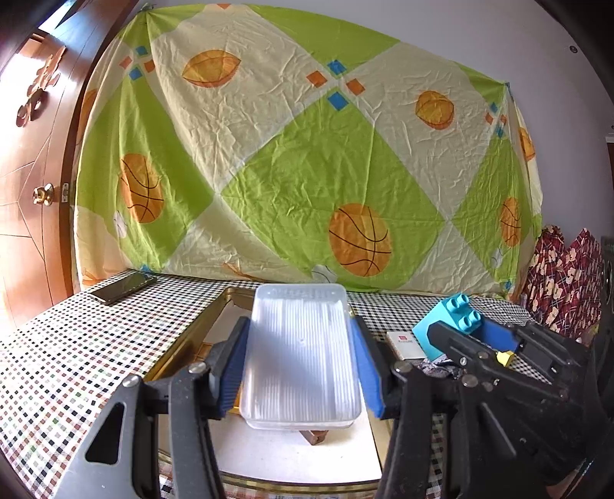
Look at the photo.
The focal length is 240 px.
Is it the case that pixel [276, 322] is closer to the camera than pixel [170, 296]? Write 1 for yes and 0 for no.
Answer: 1
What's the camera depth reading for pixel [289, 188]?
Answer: about 460 millimeters
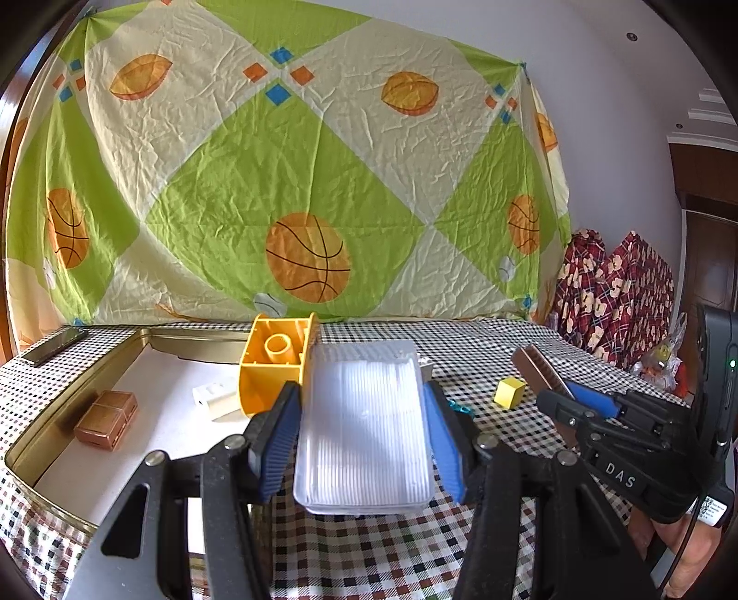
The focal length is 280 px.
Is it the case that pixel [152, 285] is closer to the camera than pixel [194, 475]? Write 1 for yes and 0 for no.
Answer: 0
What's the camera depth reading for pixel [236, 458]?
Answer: about 67 millimeters
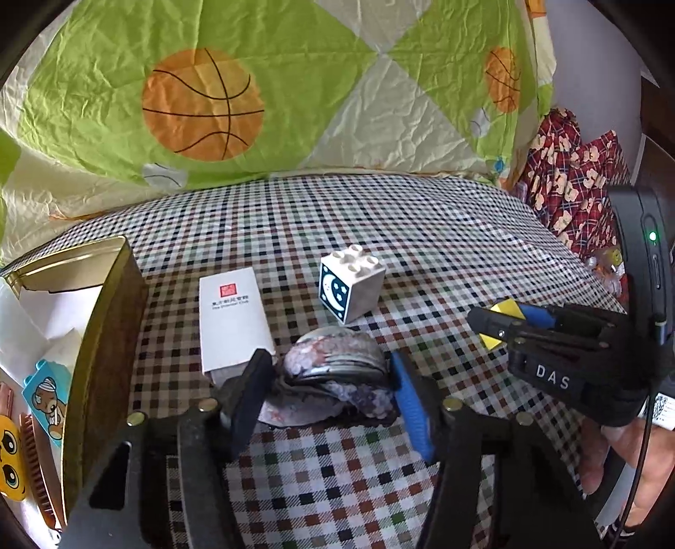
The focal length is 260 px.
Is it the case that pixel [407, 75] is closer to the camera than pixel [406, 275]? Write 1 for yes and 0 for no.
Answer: 0
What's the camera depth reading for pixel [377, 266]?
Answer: about 163 millimeters
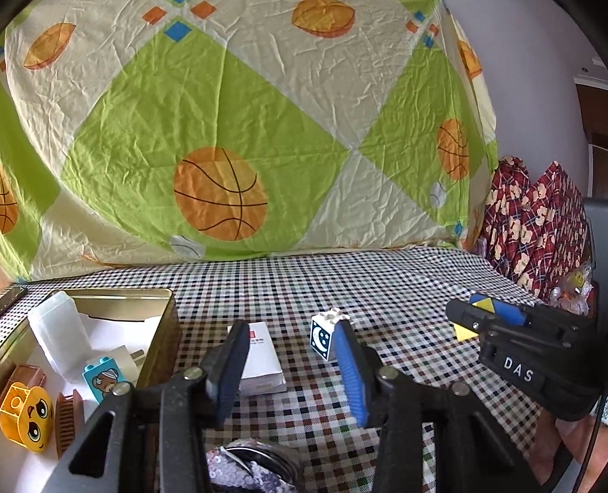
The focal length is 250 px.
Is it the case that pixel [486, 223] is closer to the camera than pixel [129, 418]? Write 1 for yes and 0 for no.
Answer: 0
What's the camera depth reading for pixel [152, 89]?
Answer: about 279 millimeters
